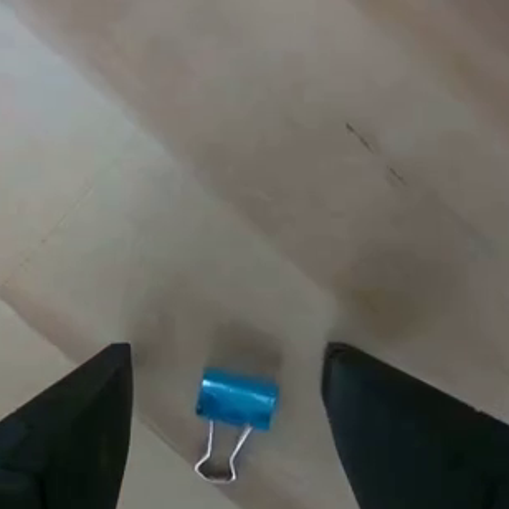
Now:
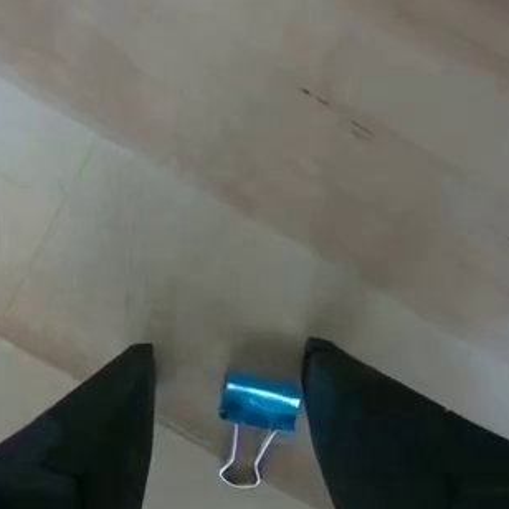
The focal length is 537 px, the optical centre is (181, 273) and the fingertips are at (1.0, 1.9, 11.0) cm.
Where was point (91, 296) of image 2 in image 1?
[96, 280]
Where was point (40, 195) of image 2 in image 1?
[69, 174]
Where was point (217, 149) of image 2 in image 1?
[247, 165]
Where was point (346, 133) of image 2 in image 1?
[381, 178]
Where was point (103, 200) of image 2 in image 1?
[127, 191]
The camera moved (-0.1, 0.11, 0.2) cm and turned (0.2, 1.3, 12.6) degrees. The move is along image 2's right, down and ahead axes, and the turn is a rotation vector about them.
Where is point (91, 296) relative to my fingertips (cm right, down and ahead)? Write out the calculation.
Same point in image 1: (96, 280)
Lens distortion: small
With the camera's turn undone = (96, 280) rotated by (-0.2, -1.3, -12.6) degrees = (87, 302)
Disparity in y = 302 − 296 = 6 px, too small to triangulate
Depth by eye ≈ 10.3 cm
Right of the camera = (x − centre x) × depth ÷ focal length = (91 − 181) × 10.3 ÷ 537 = -1.7 cm
Down from the camera = (y − centre y) × depth ÷ focal length = (296 − 273) × 10.3 ÷ 537 = 0.4 cm
Offset = (right, down, depth) − fingertips = (-1.7, 0.4, 10.3) − (1.0, 1.9, 11.0) = (-2.7, -1.5, -0.7) cm
Between the fingers? maybe
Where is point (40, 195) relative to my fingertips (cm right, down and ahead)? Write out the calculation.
Same point in image 1: (69, 174)
Lens distortion: small
With the camera's turn undone = (69, 174) rotated by (-0.2, -1.3, -12.6) degrees = (38, 204)
Disparity in y = 204 − 195 = 9 px, too small to triangulate
Depth by eye ≈ 10.1 cm
Right of the camera = (x − centre x) × depth ÷ focal length = (40 − 181) × 10.1 ÷ 537 = -2.7 cm
Down from the camera = (y − centre y) × depth ÷ focal length = (195 − 273) × 10.1 ÷ 537 = -1.5 cm
Offset = (right, down, depth) − fingertips = (-2.7, -1.5, 10.1) − (1.0, 1.9, 11.0) = (-3.7, -3.4, -0.9) cm
Between the fingers? no
